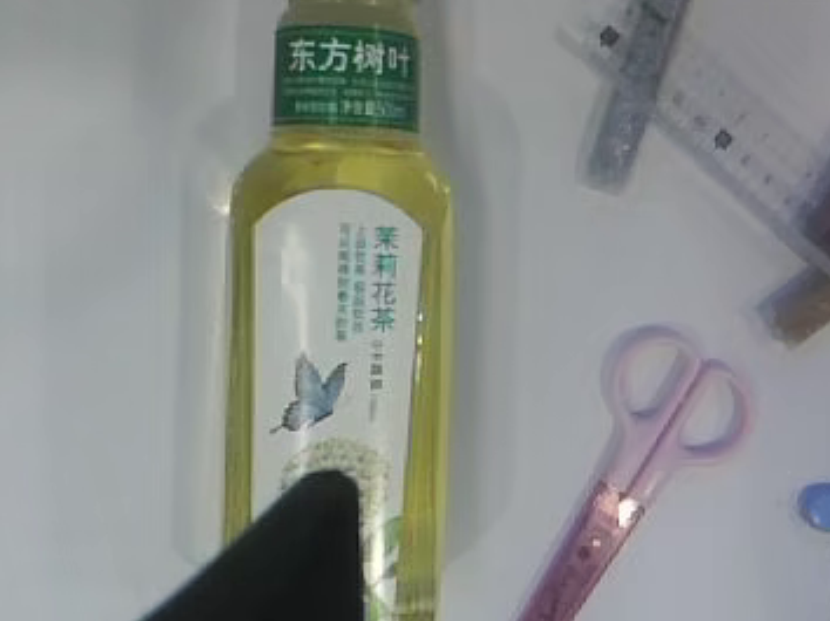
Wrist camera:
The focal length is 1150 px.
[request] how far the yellow-green bottle from gripper fingers
Report lengths in mm.
[reply] 196 millimetres.
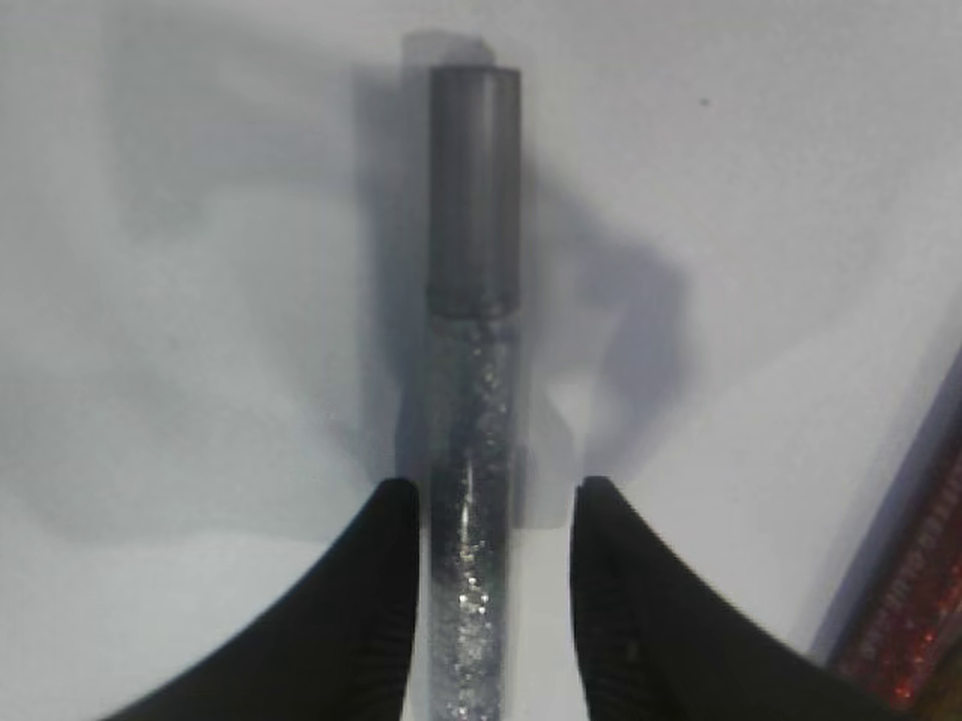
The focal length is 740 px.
[request] how far the silver glitter glue pen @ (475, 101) from gripper fingers
Report lengths in mm.
[reply] 70 millimetres.
